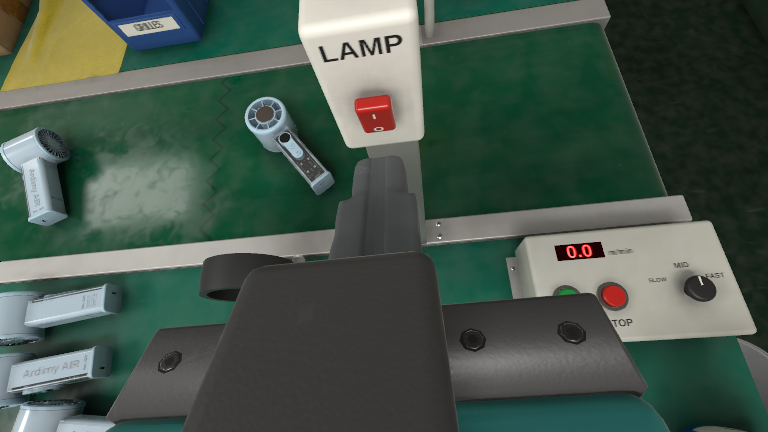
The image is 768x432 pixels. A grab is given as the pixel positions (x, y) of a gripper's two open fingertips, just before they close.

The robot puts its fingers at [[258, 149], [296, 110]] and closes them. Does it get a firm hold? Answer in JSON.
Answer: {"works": true}

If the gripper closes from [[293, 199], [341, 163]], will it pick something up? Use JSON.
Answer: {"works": false, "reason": "off_balance"}

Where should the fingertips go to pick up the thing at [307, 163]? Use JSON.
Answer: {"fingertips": [[278, 160], [305, 135]]}

